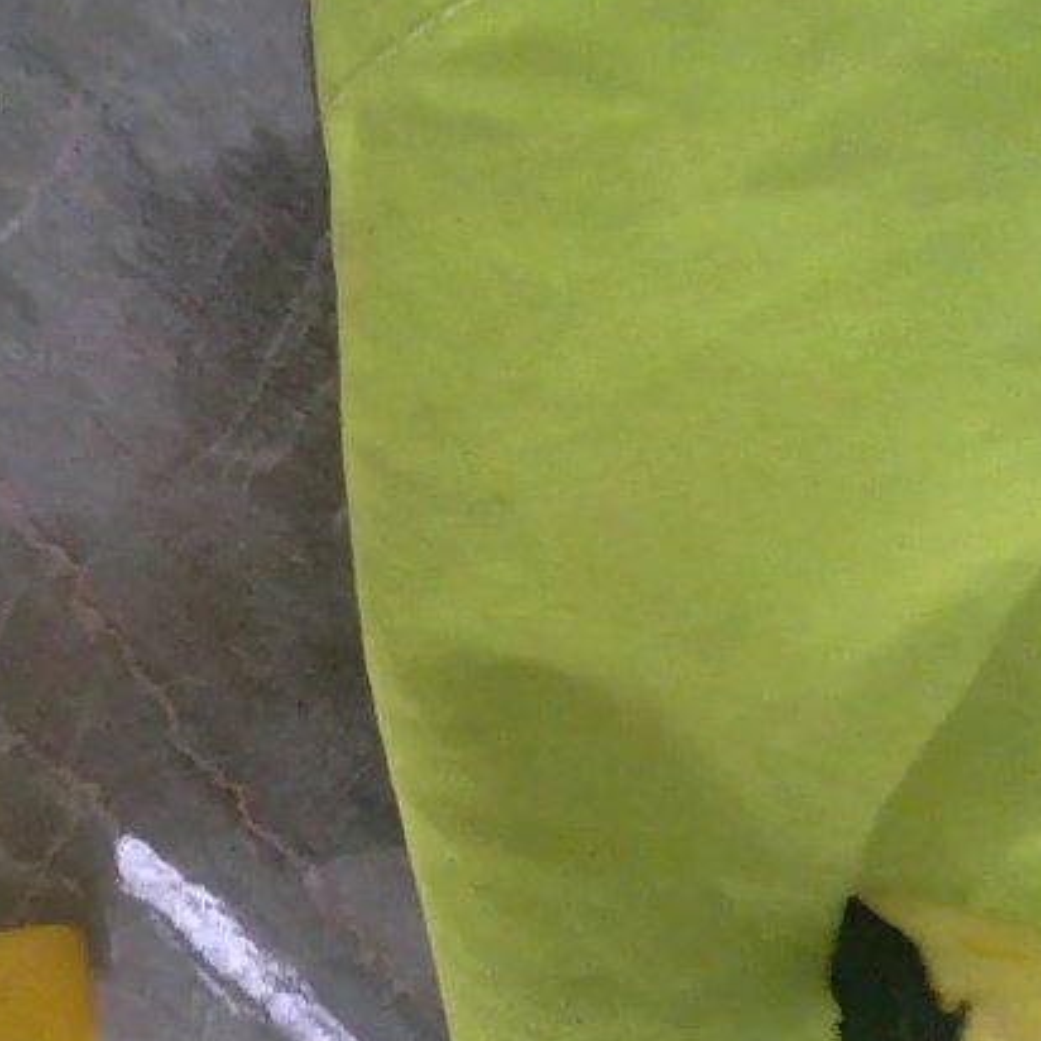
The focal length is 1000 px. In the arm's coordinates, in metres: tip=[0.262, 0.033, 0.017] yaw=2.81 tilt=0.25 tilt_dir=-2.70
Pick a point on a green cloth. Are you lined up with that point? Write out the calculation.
Green cloth: pixel (802, 324)
Where the gripper would land: (457, 948)
Error right in the image ≈ 0.030 m
Error up in the image ≈ 0.056 m
Image right, in the arm's axes = (cos(yaw), sin(yaw)) = (cos(2.81), sin(2.81)) = (-0.946, 0.326)
Image up, in the arm's axes = (-sin(yaw), cos(yaw)) = (-0.326, -0.946)
Move = error right × image right + error up × image up = 0.030 × (-0.946, 0.326) + 0.056 × (-0.326, -0.946) = (-0.047, -0.043) m
Target = tip + move = (0.262, 0.033) + (-0.047, -0.043) = (0.215, -0.010) m
Distance to move = √((-0.047)² + (-0.043)²) = 0.064 m
Lined up (within 0.02 m)? 0.064 ≥ 0.02, so no
